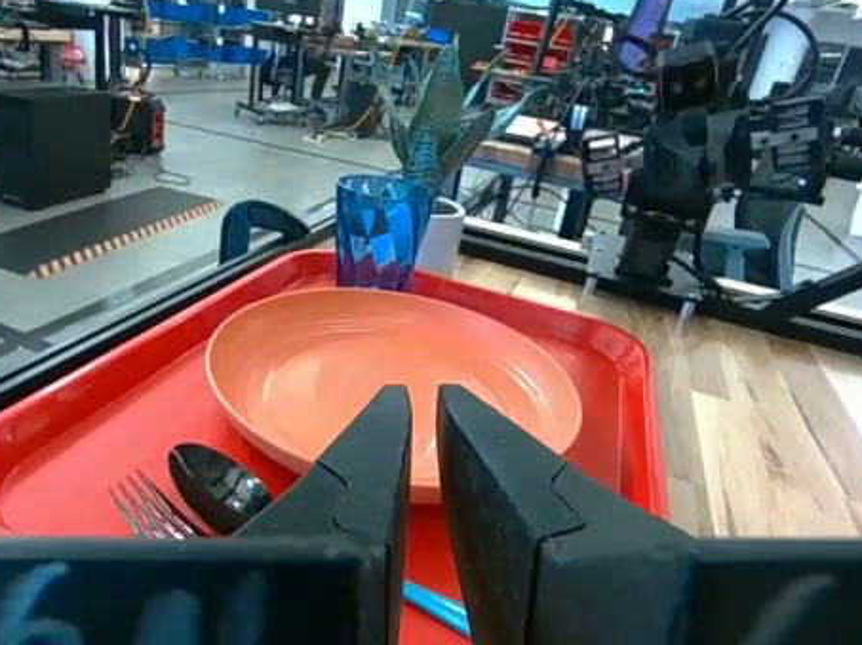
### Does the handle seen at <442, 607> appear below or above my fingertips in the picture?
Below.

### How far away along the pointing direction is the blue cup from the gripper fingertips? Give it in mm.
420 mm.

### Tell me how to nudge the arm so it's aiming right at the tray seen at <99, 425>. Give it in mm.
175 mm left / 137 mm down.

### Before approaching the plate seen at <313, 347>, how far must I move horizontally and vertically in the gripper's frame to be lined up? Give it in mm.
58 mm left / 135 mm down.

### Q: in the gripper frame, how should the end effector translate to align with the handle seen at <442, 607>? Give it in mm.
21 mm right / 170 mm down.

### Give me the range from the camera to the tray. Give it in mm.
369 mm.

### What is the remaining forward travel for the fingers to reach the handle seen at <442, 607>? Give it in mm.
122 mm.

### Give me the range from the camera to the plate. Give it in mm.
475 mm.

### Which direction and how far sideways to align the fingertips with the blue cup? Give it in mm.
3 mm left.

